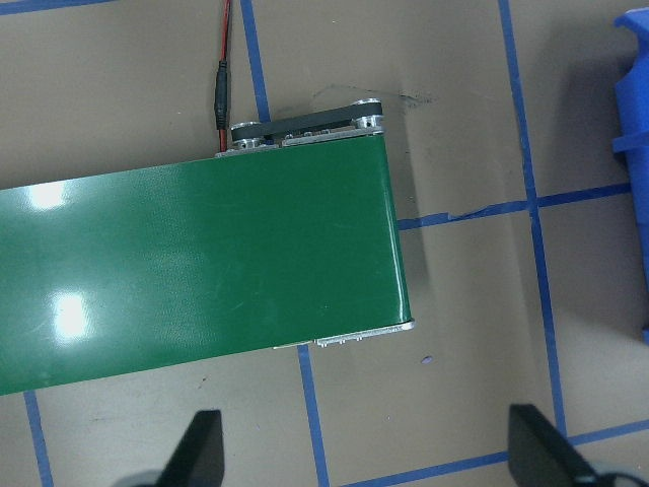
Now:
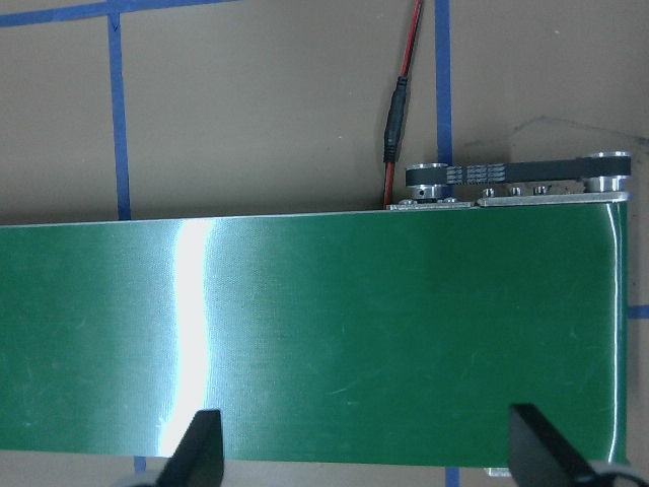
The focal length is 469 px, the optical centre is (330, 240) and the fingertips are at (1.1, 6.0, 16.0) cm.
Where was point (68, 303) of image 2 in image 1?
out of view
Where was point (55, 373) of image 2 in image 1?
out of view
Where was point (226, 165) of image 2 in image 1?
[83, 144]
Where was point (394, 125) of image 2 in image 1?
[221, 98]
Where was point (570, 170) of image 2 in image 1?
[343, 115]
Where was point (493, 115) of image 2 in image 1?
[296, 86]
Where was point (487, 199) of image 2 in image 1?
[286, 140]
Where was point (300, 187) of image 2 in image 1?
[151, 155]
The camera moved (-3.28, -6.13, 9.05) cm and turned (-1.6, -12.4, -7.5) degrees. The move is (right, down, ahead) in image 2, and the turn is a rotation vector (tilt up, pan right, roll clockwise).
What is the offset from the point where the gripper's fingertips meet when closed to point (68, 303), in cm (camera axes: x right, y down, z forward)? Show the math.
In image 1: out of view, so can't triangulate
Depth by eye ≈ 30.2 cm
Right of the camera = (x - centre x) * depth / focal length = (68 - 330) * 30.2 / 469 = -16.9 cm
Down from the camera = (y - centre y) * depth / focal length = (303 - 240) * 30.2 / 469 = 4.1 cm
From the fingertips = (right, down, depth) - fingertips = (-16.9, 4.1, 30.2) - (1.1, 6.0, 16.0) = (-18.0, -1.9, 14.2) cm
Between the fingers? no
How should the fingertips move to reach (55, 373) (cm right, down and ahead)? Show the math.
In image 1: out of view, so can't triangulate
Depth by eye ≈ 30.6 cm
Right of the camera ≈ -18.1 cm
Down from the camera ≈ 8.8 cm
From the fingertips = (right, down, depth) - fingertips = (-18.1, 8.8, 30.6) - (1.1, 6.0, 16.0) = (-19.2, 2.8, 14.6) cm
Between the fingers? no
